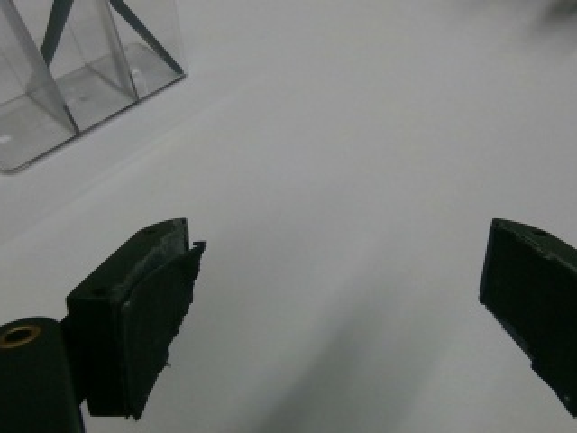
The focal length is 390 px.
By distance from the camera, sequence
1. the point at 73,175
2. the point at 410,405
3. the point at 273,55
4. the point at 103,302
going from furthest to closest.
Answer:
the point at 273,55 → the point at 73,175 → the point at 410,405 → the point at 103,302

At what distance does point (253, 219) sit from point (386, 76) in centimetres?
15.9

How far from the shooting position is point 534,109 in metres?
0.272

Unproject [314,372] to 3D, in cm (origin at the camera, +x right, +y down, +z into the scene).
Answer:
(1.1, 6.5, 16.1)

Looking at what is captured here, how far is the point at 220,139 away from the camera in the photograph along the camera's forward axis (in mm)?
239

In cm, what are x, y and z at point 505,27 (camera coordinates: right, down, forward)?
(19.2, -16.7, 33.7)

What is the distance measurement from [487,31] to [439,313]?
275 millimetres

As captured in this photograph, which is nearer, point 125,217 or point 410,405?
point 410,405

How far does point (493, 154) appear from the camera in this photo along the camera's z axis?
24.2cm

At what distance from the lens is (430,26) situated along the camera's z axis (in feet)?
1.085

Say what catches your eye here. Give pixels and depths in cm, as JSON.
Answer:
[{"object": "box", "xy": [56, 82], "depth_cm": 20.6}]

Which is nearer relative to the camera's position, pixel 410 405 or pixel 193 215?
pixel 410 405

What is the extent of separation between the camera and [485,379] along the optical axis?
162mm

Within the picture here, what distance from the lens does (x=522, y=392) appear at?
15.9cm

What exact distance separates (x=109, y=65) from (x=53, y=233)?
0.098 m

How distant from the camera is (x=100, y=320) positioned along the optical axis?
6.6 centimetres

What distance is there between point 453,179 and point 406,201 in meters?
0.036

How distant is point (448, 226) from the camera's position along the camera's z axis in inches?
8.18
